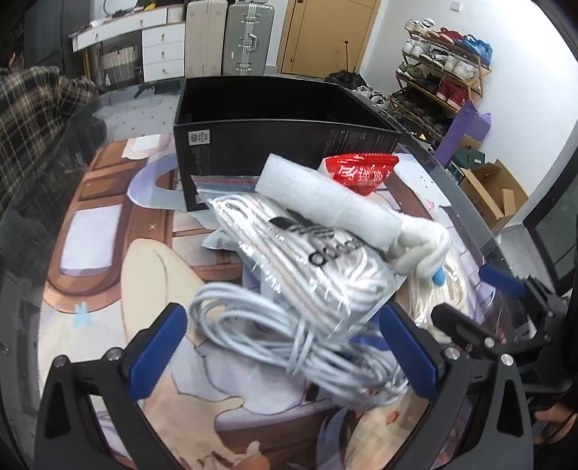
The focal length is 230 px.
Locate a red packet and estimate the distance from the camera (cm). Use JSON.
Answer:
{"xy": [360, 168], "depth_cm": 14.4}

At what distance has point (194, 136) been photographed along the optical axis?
0.119 m

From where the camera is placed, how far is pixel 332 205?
0.408ft

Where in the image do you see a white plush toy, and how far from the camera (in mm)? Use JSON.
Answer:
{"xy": [420, 250], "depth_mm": 132}

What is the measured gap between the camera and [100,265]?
0.122 m

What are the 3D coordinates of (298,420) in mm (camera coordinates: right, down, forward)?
(6, 102, 96)

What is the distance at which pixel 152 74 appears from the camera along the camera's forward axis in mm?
1230

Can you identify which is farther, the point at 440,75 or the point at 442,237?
the point at 440,75

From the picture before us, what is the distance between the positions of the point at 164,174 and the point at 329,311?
0.185 meters

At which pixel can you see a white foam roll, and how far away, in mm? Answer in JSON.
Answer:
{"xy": [330, 198], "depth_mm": 124}

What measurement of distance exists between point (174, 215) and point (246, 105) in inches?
5.37

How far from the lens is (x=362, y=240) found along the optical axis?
13.3 cm

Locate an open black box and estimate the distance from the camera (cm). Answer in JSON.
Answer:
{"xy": [270, 138], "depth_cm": 13.8}

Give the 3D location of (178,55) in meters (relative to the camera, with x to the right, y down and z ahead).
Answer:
(-0.819, -1.357, 1.188)

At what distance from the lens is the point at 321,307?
92 mm

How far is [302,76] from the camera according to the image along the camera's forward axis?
6.406 feet

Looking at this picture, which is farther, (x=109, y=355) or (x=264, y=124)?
(x=264, y=124)

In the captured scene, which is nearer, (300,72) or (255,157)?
(255,157)

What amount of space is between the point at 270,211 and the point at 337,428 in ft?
0.429

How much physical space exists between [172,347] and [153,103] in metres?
1.698

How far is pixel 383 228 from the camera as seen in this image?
0.448 ft
